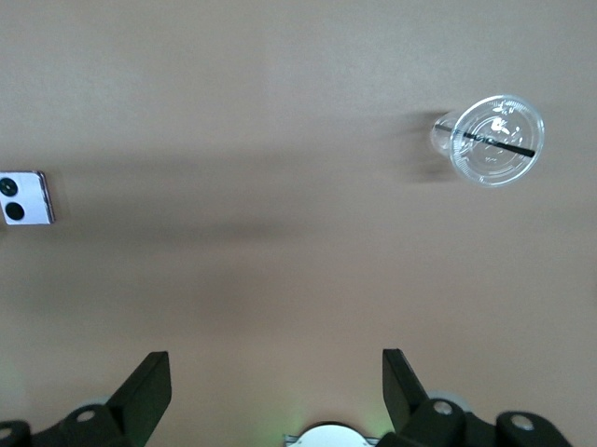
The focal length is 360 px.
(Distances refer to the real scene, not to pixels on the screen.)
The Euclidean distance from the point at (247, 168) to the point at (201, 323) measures 29.4 centimetres.
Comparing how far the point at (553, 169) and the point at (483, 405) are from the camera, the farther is the point at (483, 405).
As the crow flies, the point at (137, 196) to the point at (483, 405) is 71.2 centimetres.
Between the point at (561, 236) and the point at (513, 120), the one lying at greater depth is the point at (561, 236).
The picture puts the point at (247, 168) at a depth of 55.1 centimetres.
